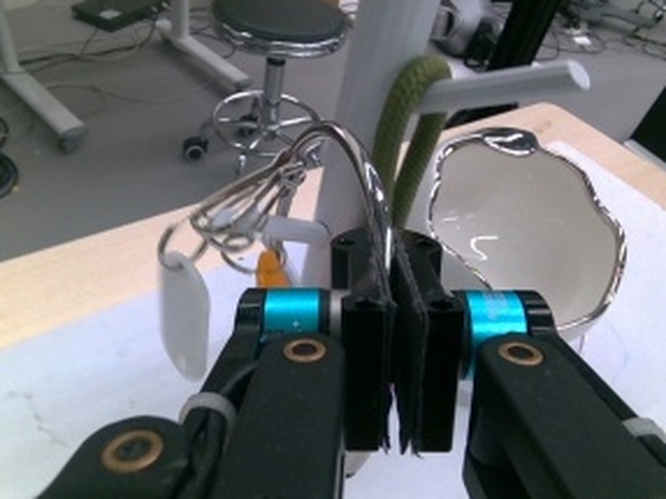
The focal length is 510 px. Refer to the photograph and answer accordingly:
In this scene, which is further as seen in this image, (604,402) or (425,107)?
(425,107)

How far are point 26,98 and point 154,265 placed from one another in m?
1.380

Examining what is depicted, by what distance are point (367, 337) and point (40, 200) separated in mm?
1357

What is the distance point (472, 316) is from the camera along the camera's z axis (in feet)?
0.275

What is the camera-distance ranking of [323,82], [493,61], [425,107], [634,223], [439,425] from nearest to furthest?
[439,425] < [425,107] < [634,223] < [493,61] < [323,82]

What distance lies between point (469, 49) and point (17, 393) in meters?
2.280

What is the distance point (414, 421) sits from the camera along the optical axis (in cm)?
8.6

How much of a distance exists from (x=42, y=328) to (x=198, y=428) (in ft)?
0.892

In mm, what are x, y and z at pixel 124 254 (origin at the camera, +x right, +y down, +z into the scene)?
(-143, 3, 344)

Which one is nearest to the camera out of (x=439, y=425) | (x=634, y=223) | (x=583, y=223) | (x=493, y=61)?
(x=439, y=425)

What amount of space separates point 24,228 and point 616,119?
2278mm

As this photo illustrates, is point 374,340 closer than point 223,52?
Yes

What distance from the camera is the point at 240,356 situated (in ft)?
0.259

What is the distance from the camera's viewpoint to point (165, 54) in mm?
1842

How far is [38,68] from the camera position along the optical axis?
5.323 ft

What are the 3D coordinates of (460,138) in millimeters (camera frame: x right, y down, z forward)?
(71, -62, 279)

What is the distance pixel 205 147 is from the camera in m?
1.443

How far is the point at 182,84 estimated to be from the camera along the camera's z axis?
5.607 feet

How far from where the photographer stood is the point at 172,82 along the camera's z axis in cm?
171.5

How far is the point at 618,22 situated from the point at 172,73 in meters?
2.869

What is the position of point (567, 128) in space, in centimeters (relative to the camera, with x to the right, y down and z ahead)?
(28.3, -14.6, 60.6)

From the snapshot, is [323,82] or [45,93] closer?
[45,93]

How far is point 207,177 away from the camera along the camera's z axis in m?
1.396
